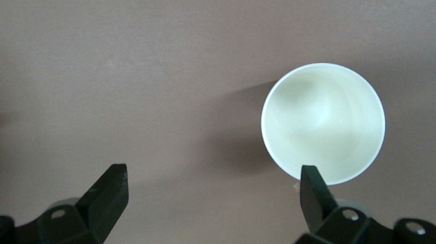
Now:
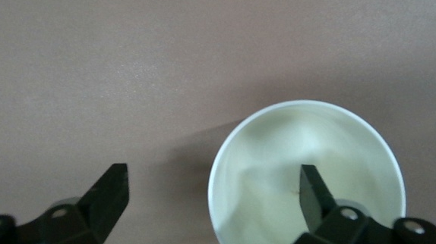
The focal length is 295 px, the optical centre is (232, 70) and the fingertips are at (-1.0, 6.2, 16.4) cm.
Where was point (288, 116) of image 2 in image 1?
[308, 81]
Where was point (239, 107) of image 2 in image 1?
[271, 72]
